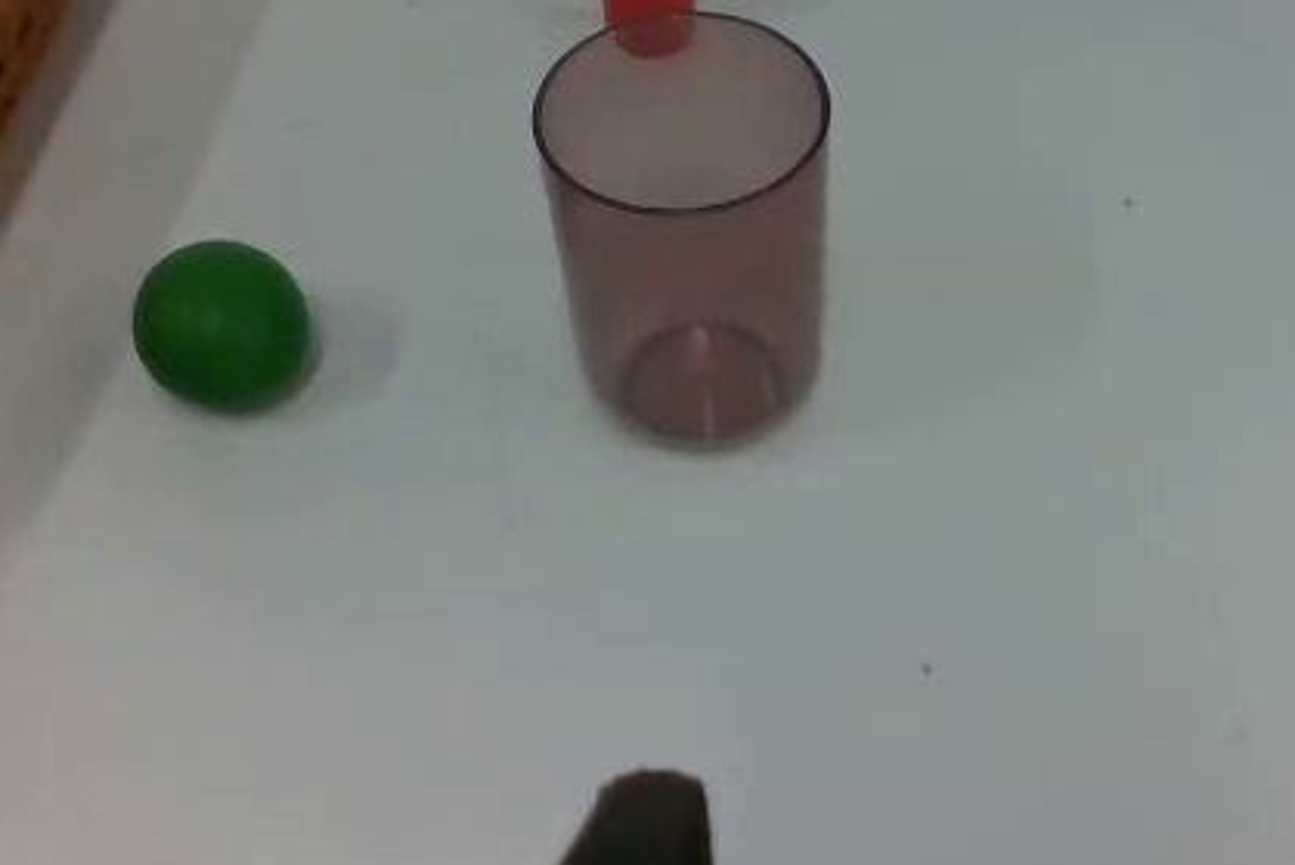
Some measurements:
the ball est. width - 5 centimetres
